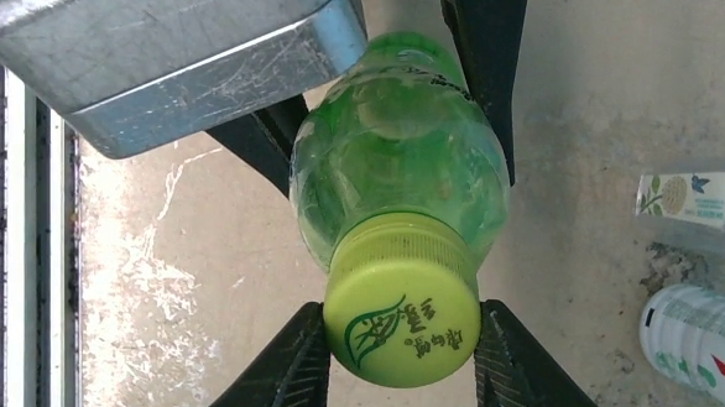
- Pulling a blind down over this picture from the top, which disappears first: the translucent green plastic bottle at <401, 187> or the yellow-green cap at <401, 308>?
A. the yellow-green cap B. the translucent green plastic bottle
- B.
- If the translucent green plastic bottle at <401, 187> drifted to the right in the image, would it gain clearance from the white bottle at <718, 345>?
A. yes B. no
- B.
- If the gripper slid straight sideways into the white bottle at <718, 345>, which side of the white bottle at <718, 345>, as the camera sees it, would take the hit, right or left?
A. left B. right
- A.
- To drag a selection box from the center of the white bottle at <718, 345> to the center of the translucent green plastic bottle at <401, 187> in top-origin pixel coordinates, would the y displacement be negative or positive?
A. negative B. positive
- A.
